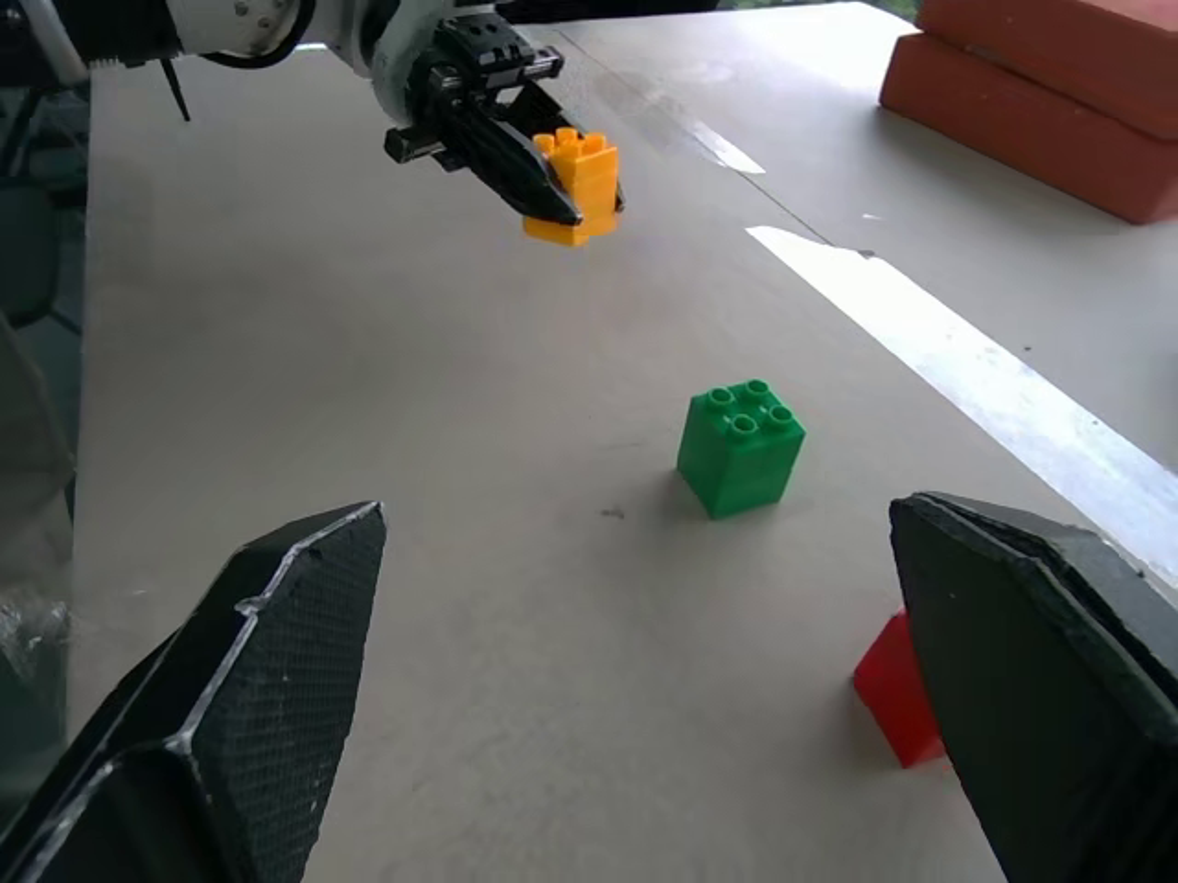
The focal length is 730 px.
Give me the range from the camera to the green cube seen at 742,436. 250 mm
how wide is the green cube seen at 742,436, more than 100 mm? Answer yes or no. No
